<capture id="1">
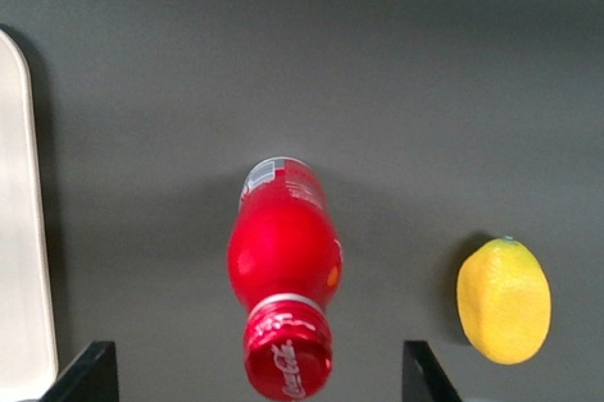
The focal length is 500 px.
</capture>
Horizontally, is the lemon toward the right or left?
right
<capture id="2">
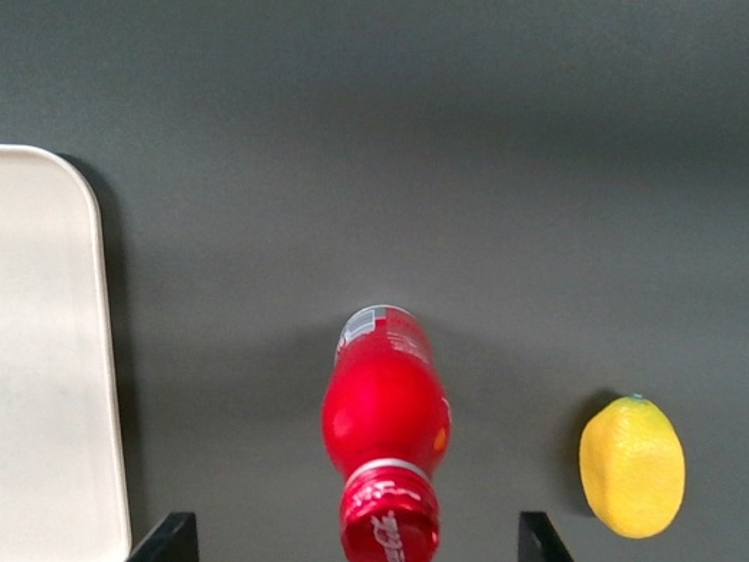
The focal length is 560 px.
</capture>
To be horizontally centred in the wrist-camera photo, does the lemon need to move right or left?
left
